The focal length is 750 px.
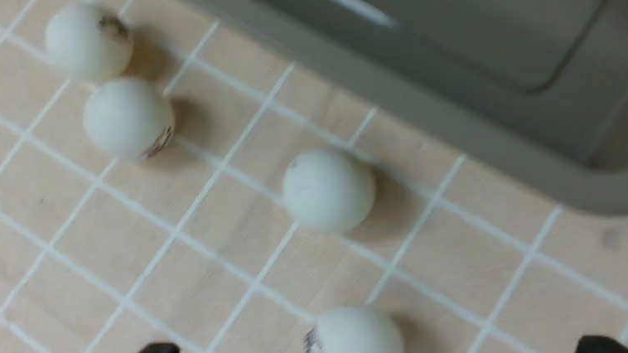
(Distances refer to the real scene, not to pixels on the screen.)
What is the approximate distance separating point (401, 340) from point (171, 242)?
0.395 feet

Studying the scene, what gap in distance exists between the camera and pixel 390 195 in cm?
34.2

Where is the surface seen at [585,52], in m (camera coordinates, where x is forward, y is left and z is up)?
(0.346, -0.126, 0.057)

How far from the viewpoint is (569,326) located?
1.012 feet

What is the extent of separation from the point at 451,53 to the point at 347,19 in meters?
0.055

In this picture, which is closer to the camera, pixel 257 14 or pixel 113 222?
pixel 257 14

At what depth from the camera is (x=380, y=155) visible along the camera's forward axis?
1.146 feet

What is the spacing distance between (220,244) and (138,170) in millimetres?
58

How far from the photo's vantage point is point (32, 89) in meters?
0.395

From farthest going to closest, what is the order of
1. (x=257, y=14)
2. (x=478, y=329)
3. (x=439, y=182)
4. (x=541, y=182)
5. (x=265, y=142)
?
(x=265, y=142) > (x=439, y=182) > (x=478, y=329) > (x=257, y=14) > (x=541, y=182)

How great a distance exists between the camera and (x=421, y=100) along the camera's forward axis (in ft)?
0.846

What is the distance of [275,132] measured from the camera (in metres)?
0.363

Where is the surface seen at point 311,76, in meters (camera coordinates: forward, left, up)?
(0.369, 0.001, 0.049)

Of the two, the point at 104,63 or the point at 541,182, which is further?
the point at 104,63

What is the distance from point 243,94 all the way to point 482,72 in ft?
0.381

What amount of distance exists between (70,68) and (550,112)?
0.225 metres

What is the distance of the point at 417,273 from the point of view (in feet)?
1.075

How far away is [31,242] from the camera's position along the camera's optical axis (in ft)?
1.204

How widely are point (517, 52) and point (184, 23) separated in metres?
0.168

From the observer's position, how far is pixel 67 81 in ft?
1.289

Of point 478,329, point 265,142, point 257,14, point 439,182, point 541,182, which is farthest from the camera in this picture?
point 265,142

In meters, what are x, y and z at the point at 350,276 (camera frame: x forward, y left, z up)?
(0.333, -0.016, -0.045)

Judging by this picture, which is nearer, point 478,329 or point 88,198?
point 478,329
